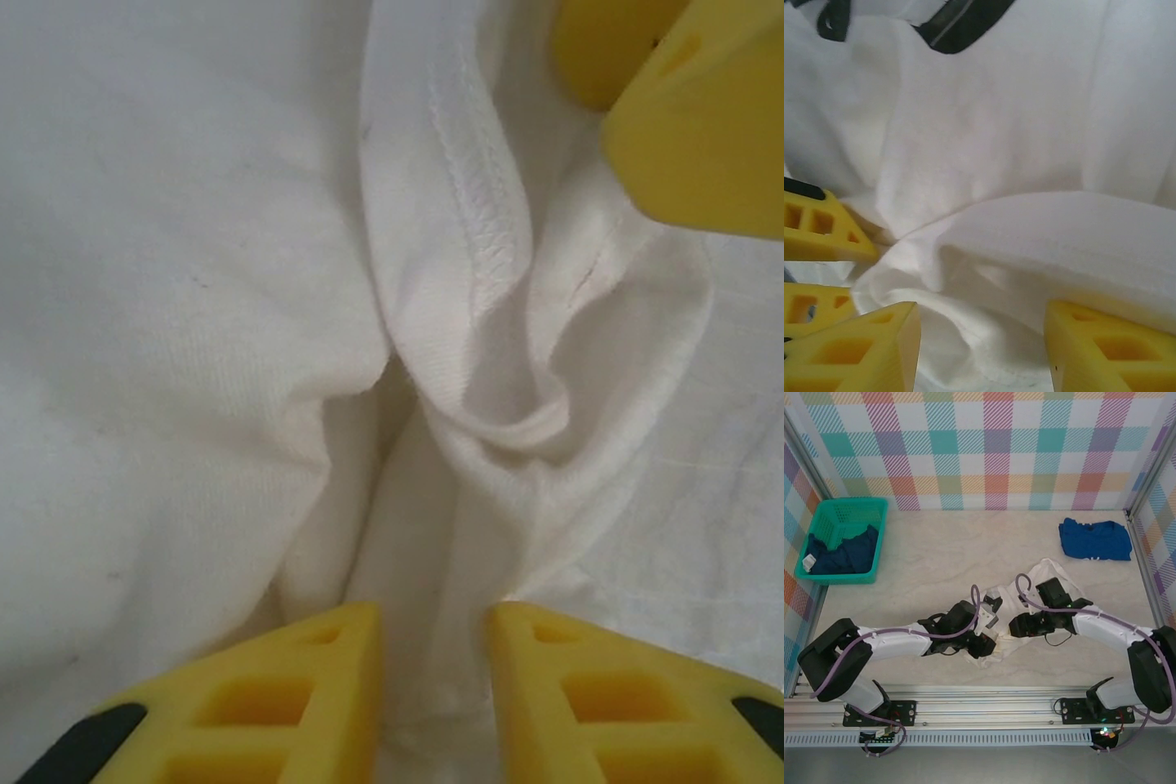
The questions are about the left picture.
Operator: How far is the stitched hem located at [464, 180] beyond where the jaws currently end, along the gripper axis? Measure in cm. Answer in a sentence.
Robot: The axial distance from the jaws to the stitched hem located at [464, 180] is 2.2 centimeters.
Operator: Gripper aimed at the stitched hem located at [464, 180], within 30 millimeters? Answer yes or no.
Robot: no
